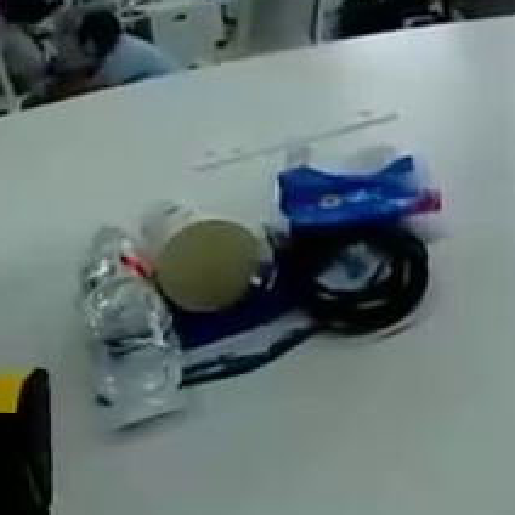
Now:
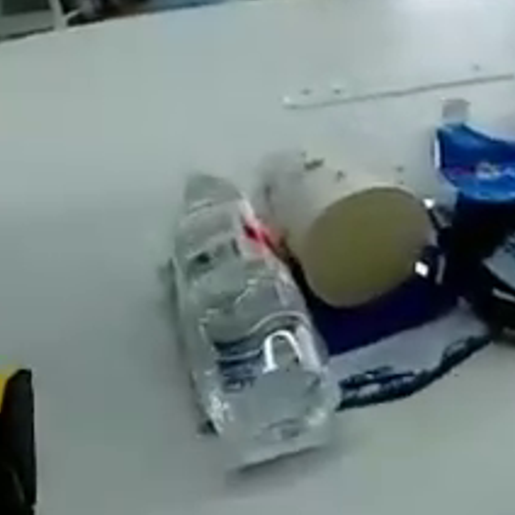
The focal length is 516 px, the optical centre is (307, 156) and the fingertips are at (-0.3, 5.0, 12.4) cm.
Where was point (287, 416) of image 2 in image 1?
[152, 388]
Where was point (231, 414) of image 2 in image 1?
[119, 390]
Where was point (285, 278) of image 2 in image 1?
[149, 292]
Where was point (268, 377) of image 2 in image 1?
[139, 361]
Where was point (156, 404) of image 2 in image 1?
[71, 389]
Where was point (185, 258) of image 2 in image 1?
[84, 285]
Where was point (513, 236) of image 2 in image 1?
[346, 250]
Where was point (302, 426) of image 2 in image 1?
[163, 395]
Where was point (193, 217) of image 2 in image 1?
[93, 256]
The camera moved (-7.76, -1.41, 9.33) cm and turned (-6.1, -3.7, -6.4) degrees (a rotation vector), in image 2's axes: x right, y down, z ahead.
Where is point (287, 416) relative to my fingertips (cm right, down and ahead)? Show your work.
Match in image 1: (152, 388)
Lens distortion: too large to triangulate
Depth ≈ 19.7 cm
Right of the camera ≈ -0.8 cm
Down from the camera ≈ 10.9 cm
From the fingertips = (right, down, depth) - fingertips = (-0.8, 10.9, 19.7) - (-0.3, 5.0, 12.4) = (-0.5, 5.9, 7.3) cm
Would the fingertips close on that exact spot? no
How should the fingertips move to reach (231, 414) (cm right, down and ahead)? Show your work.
Match in image 1: (119, 390)
Lens distortion: too large to triangulate
Depth ≈ 19.6 cm
Right of the camera ≈ -3.2 cm
Down from the camera ≈ 10.8 cm
From the fingertips = (right, down, depth) - fingertips = (-3.2, 10.8, 19.6) - (-0.3, 5.0, 12.4) = (-2.9, 5.8, 7.2) cm
Would the fingertips close on that exact spot? no
